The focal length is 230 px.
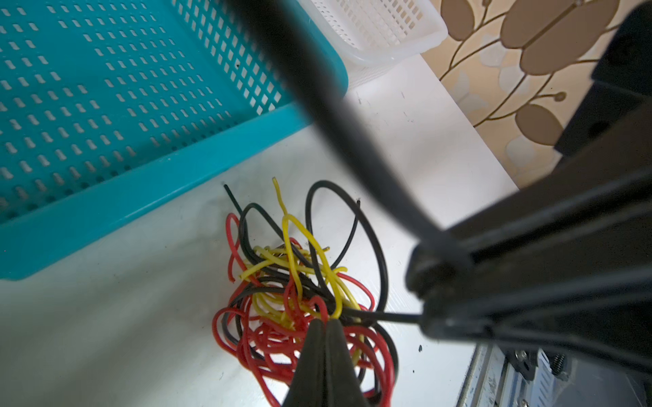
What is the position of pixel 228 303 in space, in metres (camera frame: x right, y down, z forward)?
(-0.075, 0.072, 0.175)

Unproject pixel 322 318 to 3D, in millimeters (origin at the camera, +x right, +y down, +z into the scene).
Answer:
(-2, 55, 116)

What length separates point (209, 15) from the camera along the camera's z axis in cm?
21.6

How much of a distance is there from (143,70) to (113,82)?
0.093 ft

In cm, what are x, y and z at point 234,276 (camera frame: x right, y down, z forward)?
(-7.5, 5.6, 18.6)

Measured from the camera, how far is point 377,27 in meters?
0.373

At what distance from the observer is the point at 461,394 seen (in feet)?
0.803

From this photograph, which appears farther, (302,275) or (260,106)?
(260,106)

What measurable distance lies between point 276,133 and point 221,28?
0.541ft

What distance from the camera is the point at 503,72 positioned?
0.489m

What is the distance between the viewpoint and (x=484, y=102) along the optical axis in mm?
532

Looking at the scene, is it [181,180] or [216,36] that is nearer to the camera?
[181,180]

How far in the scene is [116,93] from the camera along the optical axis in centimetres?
19.2

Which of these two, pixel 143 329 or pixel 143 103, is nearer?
pixel 143 329

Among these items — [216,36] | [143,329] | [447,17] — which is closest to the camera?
[143,329]

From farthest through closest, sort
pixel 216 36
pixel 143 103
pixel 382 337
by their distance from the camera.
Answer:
pixel 216 36 > pixel 143 103 > pixel 382 337

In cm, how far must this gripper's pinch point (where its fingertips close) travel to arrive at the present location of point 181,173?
8.7

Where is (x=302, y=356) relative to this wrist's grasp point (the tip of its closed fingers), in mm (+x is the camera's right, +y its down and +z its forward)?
(-7, -5, -23)

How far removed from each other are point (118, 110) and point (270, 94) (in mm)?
126

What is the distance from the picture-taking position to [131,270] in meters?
0.158

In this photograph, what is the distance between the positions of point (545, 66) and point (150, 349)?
27.87 inches

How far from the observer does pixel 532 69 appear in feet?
1.501

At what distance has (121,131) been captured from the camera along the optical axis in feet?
0.604

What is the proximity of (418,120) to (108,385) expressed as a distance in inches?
18.41

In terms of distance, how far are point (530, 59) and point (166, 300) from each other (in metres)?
0.687

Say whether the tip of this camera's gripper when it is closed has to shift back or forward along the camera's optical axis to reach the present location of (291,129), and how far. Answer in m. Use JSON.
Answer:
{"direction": "forward", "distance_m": 0.039}

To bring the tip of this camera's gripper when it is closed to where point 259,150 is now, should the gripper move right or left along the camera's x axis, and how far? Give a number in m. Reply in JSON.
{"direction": "left", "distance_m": 0.034}
